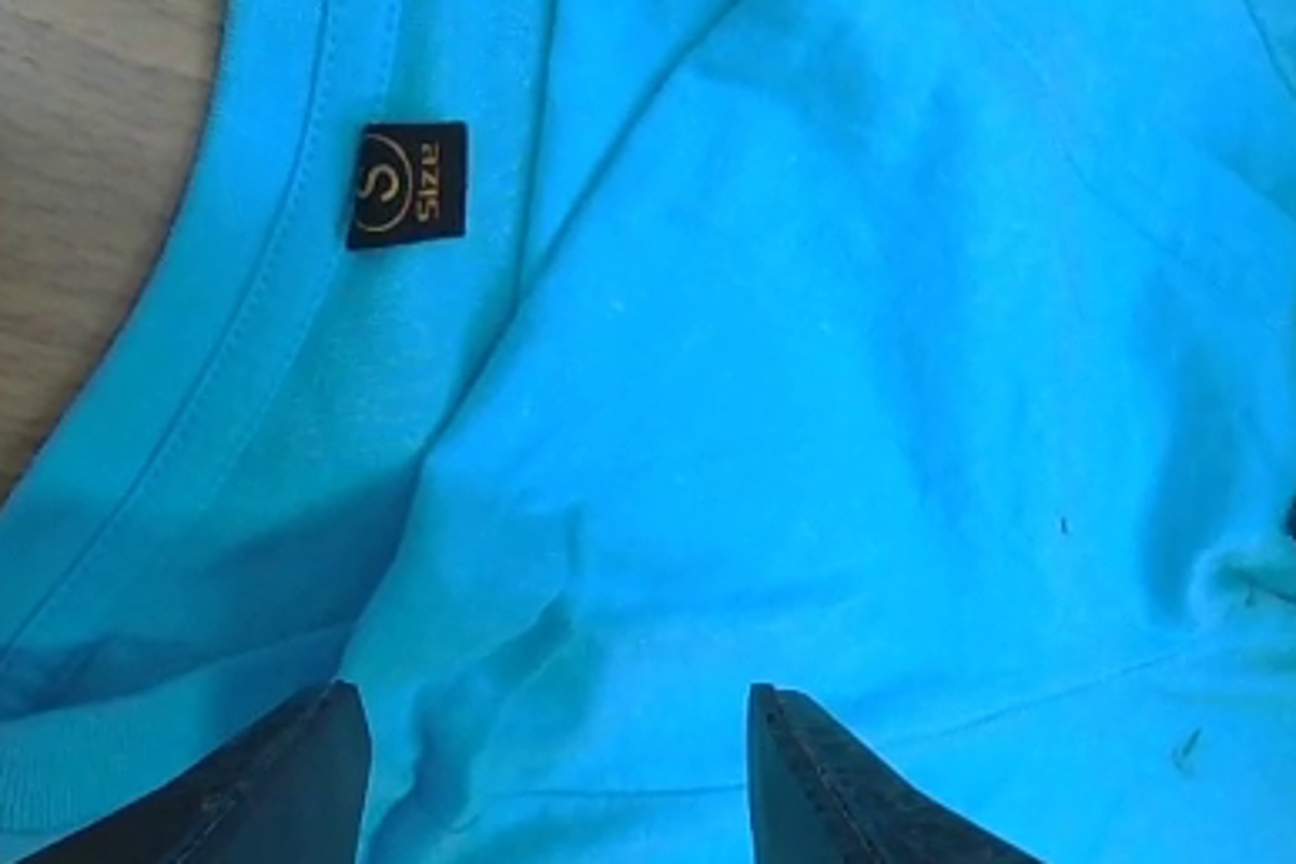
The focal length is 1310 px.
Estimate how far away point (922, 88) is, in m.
0.202
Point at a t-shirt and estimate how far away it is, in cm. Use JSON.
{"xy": [972, 138], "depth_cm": 20.9}
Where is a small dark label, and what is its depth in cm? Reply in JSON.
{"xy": [413, 165], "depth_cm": 17.8}
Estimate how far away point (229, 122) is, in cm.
17.3
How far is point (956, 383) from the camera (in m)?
0.230
